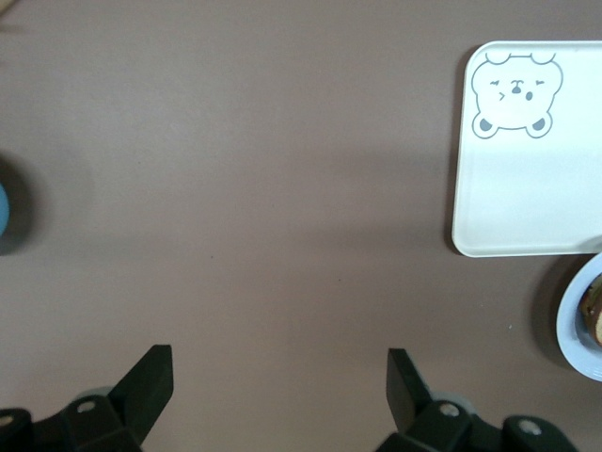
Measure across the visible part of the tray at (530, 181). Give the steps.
Physical size ≈ 27.2 cm
Edges: (527, 41), (527, 254)
Size in pixels = 254 − 41 = 213 px
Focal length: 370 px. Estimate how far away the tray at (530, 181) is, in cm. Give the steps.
Depth = focal length × physical size / size in pixels = 370 × 27.2 / 213 = 47.2 cm
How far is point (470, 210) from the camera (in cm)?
48.3
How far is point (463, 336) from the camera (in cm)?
52.7
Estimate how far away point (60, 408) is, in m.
0.52
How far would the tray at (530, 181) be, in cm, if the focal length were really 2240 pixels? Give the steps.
Depth = focal length × physical size / size in pixels = 2240 × 27.2 / 213 = 286.0 cm
